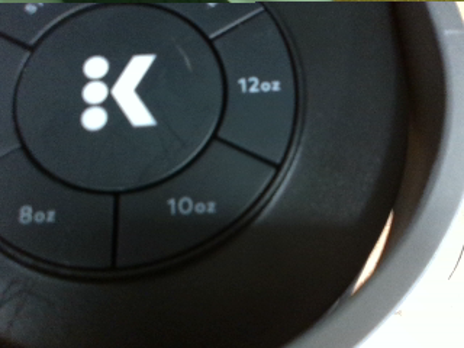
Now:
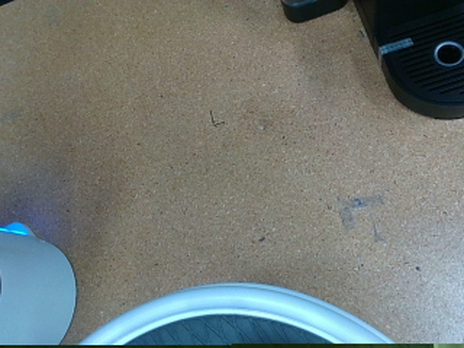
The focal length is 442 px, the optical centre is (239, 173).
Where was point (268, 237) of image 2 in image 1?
out of view
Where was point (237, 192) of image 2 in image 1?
out of view
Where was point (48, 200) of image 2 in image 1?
out of view
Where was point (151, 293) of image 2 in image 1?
out of view
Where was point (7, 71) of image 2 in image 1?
out of view
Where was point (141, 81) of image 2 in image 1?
out of view
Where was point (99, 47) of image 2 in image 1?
out of view
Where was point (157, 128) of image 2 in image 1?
out of view
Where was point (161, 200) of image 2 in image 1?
out of view
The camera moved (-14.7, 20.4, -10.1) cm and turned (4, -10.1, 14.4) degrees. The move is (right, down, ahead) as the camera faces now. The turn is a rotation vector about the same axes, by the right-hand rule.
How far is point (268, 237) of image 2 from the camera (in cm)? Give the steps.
Same point in image 1: out of view, so can't triangulate
Depth ≈ 45.8 cm
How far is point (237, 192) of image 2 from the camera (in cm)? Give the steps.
Same point in image 1: out of view, so can't triangulate
Depth ≈ 48.3 cm
